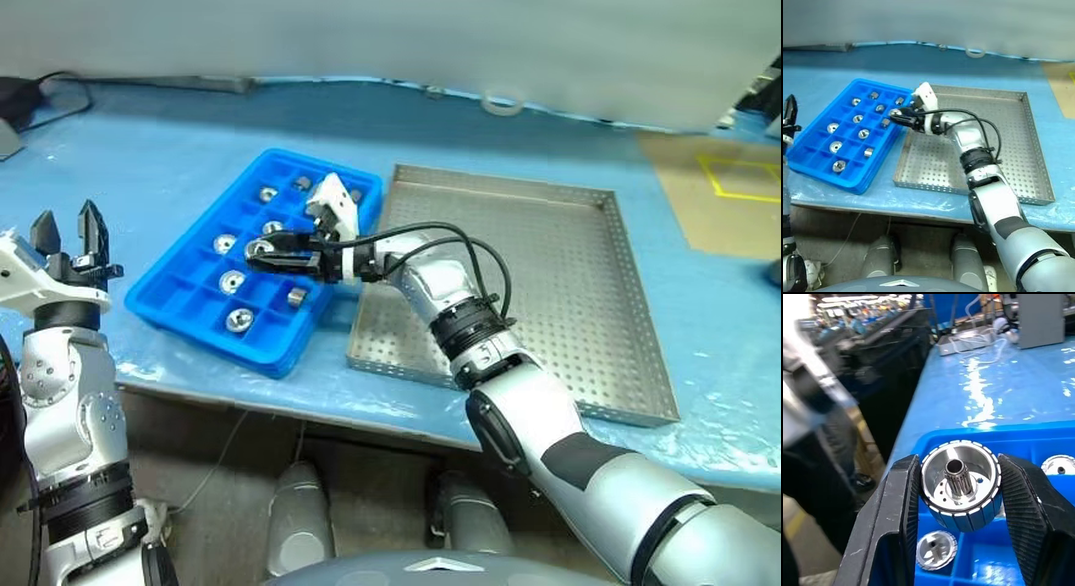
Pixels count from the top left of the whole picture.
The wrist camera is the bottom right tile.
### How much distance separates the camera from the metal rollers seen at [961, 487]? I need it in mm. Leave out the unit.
88

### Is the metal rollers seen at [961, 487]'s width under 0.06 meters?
Yes

